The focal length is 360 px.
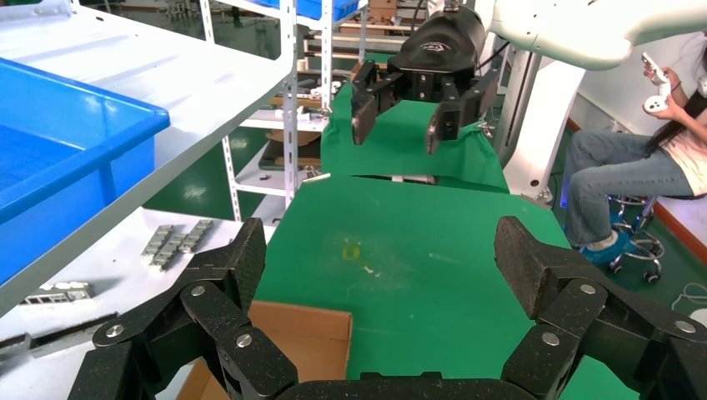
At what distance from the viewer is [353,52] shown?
2.589m

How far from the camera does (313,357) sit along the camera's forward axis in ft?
1.658

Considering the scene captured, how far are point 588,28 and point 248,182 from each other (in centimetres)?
152.9

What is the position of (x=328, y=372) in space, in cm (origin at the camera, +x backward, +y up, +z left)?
(-48.8, -22.8, 3.4)

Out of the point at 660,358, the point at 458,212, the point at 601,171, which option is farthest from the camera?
the point at 601,171

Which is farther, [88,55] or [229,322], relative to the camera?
[88,55]

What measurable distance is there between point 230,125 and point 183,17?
4776 mm

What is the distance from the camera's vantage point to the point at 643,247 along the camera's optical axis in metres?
1.984

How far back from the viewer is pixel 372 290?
61.9 centimetres

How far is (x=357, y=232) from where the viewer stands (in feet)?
2.463

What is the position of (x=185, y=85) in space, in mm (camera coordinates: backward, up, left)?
(-568, 188, 266)

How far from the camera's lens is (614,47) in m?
0.501

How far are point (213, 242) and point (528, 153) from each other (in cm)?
161.8

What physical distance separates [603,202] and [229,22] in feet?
15.757

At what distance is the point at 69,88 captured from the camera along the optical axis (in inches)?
13.64

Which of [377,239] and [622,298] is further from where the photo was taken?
[377,239]

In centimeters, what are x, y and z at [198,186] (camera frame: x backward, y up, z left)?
(-223.0, 11.2, 96.3)

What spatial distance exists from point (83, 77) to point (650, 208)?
92.87 inches

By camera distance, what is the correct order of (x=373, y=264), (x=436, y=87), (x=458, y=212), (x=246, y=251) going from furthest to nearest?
(x=458, y=212) → (x=373, y=264) → (x=436, y=87) → (x=246, y=251)

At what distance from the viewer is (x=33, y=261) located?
0.818 feet

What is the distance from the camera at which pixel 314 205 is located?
0.825m

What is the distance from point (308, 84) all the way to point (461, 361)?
1440 mm

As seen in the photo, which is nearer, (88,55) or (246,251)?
(246,251)
